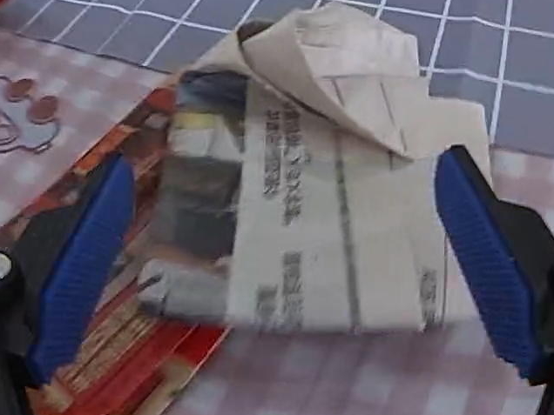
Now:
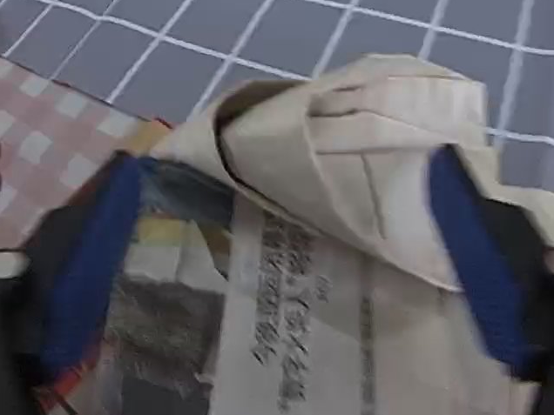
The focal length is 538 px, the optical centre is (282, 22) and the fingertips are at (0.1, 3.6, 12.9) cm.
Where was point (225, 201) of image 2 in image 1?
[238, 104]
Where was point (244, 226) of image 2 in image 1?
[253, 118]
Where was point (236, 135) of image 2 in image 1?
[252, 45]
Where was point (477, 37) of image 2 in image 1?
[414, 12]
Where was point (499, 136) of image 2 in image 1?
[429, 71]
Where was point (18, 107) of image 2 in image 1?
[70, 74]
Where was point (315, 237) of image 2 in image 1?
[303, 122]
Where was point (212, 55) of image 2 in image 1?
[219, 31]
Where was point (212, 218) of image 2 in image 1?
[231, 114]
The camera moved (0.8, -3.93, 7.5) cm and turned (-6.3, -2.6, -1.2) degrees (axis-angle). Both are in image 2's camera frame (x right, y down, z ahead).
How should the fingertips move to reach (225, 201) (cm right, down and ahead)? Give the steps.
In image 1: (238, 104)
Lens distortion: small
Without the rotation = (238, 104) rotated by (6.3, 2.6, 1.2) degrees = (262, 43)
Disparity in y = 43 - 201 = -158 px
Pixels from centre = 43 - 22 = 21 px
Depth = (focal length * move down - pixels from centre * move ahead) / disparity = (538 * (-3.93) - 21 * 7.5) / (-158) = (-2114.34 - 157.5) / (-158) = -2271.84 / (-158) = 14.4 cm
Right of the camera: about -1.6 cm
Down from the camera: about 5.0 cm
Offset = (right, down, depth) - fingertips = (-1.6, 5.0, 14.4) - (0.1, 3.6, 12.9) = (-1.7, 1.4, 1.5) cm
Would closing now pinch that exact spot? maybe
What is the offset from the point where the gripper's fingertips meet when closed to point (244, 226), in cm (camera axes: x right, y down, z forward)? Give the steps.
In image 1: (253, 118)
Lens distortion: small
Without the rotation = (253, 118) rotated by (6.3, 2.6, 1.2) degrees = (276, 57)
Disparity in y = 57 - 226 = -169 px
Pixels from centre = 57 - 22 = 35 px
Depth = (focal length * move down - pixels from centre * move ahead) / disparity = (538 * (-3.93) - 35 * 7.5) / (-169) = (-2114.34 - 262.5) / (-169) = -2376.84 / (-169) = 14.1 cm
Right of the camera: about -1.0 cm
Down from the camera: about 5.6 cm
Offset = (right, down, depth) - fingertips = (-1.0, 5.6, 14.1) - (0.1, 3.6, 12.9) = (-1.1, 2.0, 1.2) cm
Would closing now pinch that exact spot? no
